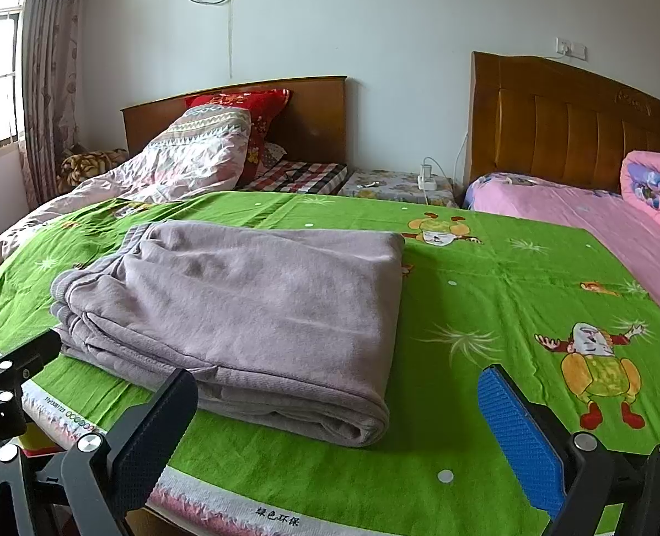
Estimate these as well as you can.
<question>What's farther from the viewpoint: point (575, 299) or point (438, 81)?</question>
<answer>Point (438, 81) sits farther back.</answer>
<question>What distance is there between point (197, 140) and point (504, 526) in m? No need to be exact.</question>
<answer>Roughly 1.6m.</answer>
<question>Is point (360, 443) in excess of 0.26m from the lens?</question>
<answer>nope</answer>
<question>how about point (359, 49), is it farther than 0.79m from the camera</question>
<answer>yep</answer>
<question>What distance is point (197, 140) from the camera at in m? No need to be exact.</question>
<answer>Point (197, 140) sits about 1.4m away.</answer>
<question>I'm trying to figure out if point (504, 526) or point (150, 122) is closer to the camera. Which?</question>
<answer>Point (504, 526) is in front.</answer>
